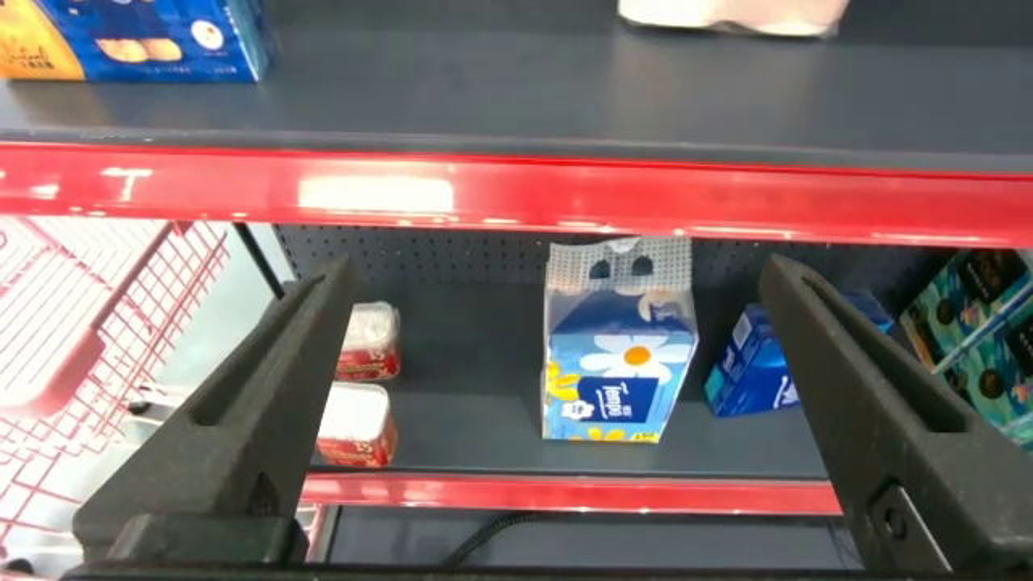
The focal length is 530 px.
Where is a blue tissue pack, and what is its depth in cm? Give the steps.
Location: (622, 336)
Edges: (546, 336), (696, 341)
Apparent size = sqrt((696 - 546)^2 + (341 - 336)^2) = 150 px
Real size: about 13.5 cm
Depth = focal length * real size / apparent size = 530 * 13.5 / 150 = 47.7 cm
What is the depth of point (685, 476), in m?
0.59
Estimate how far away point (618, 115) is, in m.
0.30
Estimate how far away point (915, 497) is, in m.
0.07
